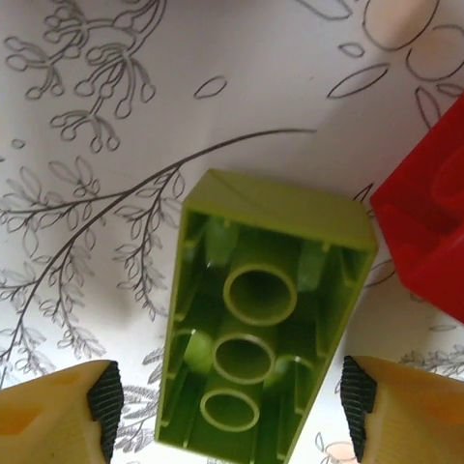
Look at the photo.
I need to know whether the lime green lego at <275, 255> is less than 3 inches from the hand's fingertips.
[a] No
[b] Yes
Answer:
b
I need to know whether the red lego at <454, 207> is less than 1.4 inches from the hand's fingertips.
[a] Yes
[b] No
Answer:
b
